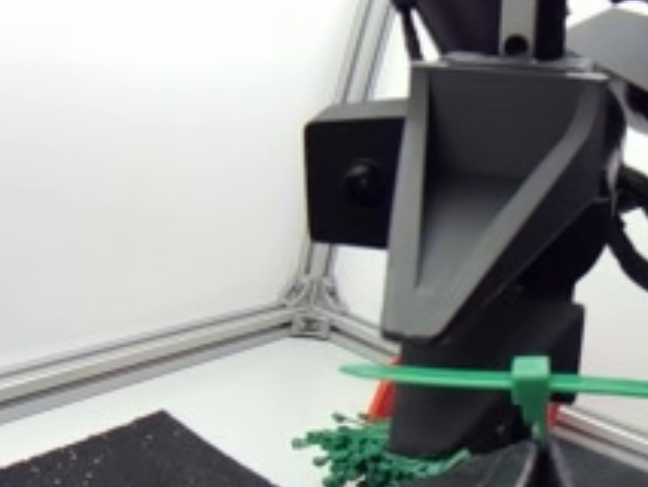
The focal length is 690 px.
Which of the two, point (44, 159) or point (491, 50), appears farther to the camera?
point (44, 159)

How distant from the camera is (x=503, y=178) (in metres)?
0.164

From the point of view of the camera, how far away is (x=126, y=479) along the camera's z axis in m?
0.565

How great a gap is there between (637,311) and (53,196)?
672 mm

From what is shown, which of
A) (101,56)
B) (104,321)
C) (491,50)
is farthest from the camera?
(104,321)

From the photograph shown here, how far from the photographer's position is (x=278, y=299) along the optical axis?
1.004m

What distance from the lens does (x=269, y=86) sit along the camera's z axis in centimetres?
86.8

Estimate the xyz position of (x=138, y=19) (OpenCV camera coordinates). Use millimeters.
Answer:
(-204, -226, 678)

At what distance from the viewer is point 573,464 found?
8.4cm

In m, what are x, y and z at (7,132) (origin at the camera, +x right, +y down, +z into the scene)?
(-0.307, -0.102, 0.603)

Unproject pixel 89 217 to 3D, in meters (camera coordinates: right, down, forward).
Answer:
(-0.255, -0.028, 0.713)

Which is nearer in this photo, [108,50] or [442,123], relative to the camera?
[442,123]

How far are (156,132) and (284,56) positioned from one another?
0.211 metres

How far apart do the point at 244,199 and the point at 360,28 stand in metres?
0.283

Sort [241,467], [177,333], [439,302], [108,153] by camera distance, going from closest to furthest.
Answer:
[439,302] → [241,467] → [108,153] → [177,333]

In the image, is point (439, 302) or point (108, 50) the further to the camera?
point (108, 50)

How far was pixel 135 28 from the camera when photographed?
2.235 feet

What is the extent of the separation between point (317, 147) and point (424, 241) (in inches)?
3.46

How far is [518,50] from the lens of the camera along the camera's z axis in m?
0.170

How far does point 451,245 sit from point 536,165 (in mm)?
33

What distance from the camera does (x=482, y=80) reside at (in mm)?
167

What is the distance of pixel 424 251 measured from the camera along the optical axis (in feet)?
0.480

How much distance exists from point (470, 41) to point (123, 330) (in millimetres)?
637
